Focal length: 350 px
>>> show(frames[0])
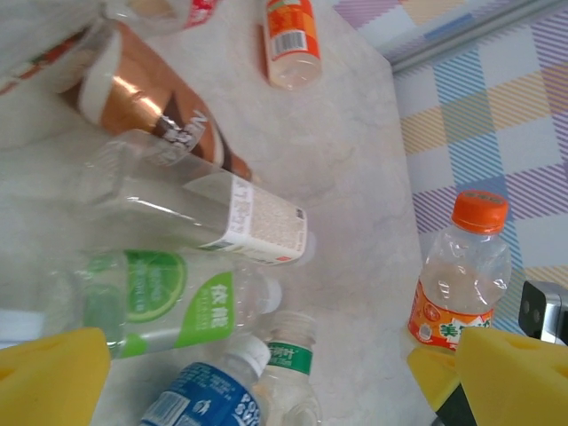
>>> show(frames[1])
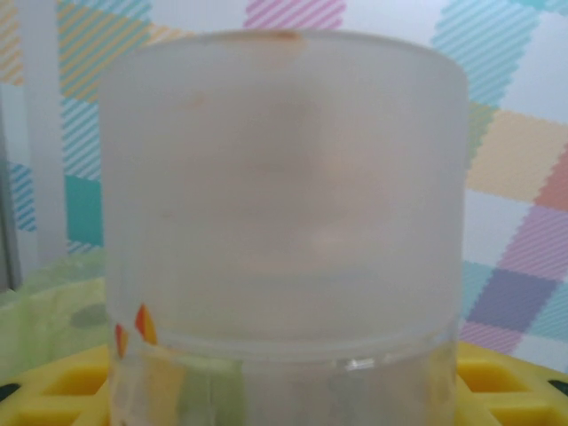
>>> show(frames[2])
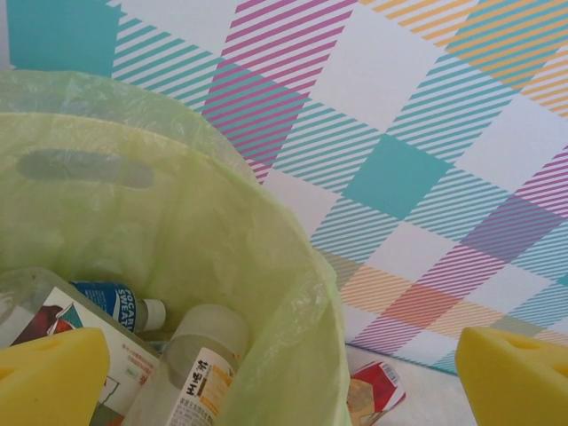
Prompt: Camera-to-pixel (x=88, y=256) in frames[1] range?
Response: 30.7 cm

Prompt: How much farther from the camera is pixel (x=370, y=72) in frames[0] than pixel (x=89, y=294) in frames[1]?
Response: 34.8 cm

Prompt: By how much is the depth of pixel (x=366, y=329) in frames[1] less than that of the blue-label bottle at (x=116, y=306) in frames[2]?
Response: 23.5 cm

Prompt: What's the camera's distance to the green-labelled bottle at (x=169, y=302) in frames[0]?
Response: 19.1 cm

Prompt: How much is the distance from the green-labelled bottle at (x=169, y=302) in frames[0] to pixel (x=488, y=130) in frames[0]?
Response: 70.7 cm

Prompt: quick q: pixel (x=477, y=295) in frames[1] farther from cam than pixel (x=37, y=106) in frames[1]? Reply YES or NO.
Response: YES

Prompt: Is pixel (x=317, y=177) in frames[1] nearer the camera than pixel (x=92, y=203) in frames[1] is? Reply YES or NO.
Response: YES

